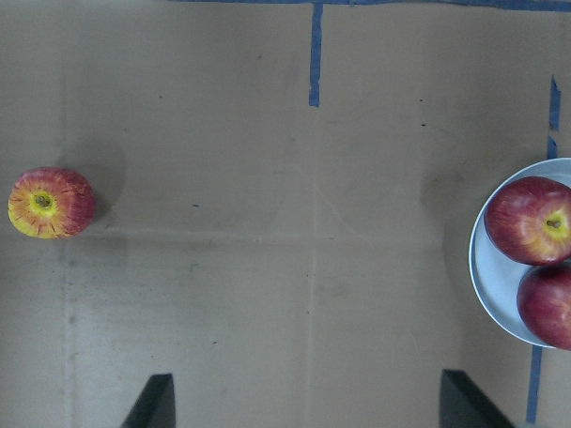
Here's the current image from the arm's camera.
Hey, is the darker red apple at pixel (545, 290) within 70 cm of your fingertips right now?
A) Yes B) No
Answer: A)
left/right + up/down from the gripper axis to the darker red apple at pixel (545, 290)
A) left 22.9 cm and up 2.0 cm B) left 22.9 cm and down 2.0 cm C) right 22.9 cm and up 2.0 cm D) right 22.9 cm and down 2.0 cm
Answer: D)
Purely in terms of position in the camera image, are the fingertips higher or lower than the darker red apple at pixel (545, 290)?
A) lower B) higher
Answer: A)
